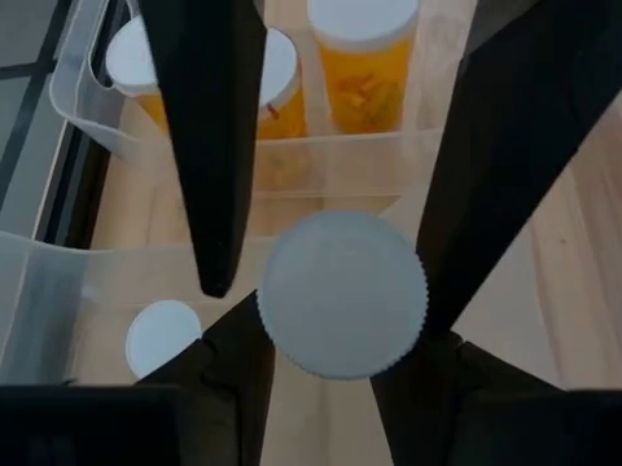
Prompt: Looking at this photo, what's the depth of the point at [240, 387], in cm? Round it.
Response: 6 cm

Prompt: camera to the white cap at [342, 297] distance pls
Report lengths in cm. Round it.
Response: 7 cm

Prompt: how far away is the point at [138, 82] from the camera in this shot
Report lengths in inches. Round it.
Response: 7 in

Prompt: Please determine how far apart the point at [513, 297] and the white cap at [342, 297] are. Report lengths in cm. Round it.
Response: 15 cm

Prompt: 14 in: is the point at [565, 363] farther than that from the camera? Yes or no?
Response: no

